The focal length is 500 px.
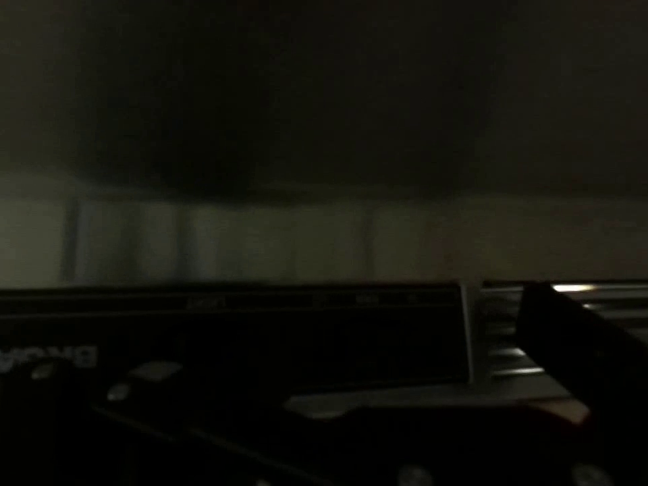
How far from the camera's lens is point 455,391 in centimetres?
14.7

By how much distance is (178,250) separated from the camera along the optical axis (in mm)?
129

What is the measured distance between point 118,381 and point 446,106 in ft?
0.314

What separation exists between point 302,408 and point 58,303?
71mm

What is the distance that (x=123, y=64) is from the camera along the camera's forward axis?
0.096m

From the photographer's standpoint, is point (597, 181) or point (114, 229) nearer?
point (114, 229)

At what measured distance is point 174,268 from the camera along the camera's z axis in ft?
0.420

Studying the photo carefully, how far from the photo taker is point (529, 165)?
0.490ft

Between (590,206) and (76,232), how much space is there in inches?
6.32

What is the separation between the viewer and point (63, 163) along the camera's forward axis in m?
0.118

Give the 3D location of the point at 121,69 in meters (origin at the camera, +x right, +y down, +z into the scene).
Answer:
(-0.041, -0.035, 0.097)

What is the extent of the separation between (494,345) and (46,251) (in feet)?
0.422

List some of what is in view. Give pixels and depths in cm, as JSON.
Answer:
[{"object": "dark control panel", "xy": [331, 331], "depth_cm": 13.8}]

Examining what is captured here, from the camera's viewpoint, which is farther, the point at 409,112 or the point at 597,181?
the point at 597,181

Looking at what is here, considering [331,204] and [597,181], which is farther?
[597,181]

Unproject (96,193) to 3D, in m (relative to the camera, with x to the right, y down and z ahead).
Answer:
(-0.059, -0.013, 0.125)

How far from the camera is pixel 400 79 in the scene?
0.110 m

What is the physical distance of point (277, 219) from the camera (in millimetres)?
139
